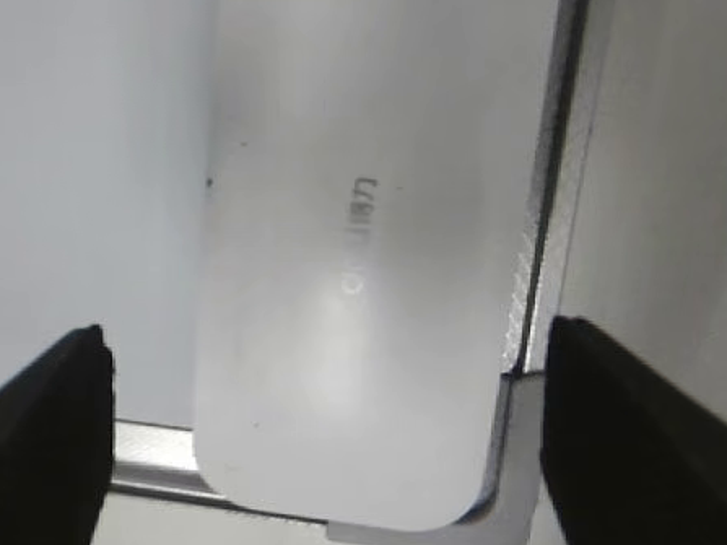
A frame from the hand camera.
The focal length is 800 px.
the grey corner cap located at column 509, row 516 depth value: 20 cm.
depth at the eraser located at column 379, row 191: 16 cm.
est. distance the grey corner cap located at column 509, row 516 to the point at column 121, row 342: 10 cm.
excess range of the point at column 155, row 363 relative to the point at column 436, row 196: 4 cm.
depth at the point at column 176, row 140: 18 cm.
the point at column 199, row 449 range from camera: 18 cm.
the point at column 680, row 483 distance from lens: 8 cm.
